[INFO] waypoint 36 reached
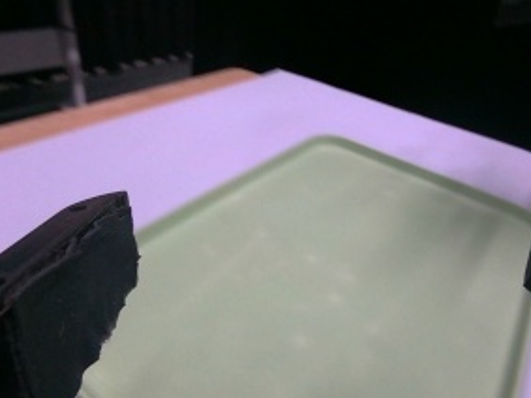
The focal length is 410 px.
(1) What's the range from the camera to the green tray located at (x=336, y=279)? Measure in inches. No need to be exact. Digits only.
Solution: 12
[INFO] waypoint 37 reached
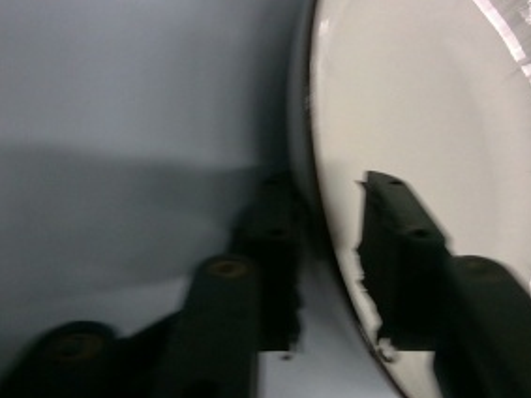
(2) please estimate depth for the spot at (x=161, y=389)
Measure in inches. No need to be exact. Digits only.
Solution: 2
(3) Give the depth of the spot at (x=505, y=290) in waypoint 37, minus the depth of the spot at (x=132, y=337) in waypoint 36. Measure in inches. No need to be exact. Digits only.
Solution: -7
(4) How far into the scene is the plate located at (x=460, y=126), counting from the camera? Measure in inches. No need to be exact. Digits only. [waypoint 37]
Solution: 7
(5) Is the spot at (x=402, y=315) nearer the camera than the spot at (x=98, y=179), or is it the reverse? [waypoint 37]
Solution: spot at (x=402, y=315)
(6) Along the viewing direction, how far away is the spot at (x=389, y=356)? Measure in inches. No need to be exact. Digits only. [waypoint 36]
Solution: 10
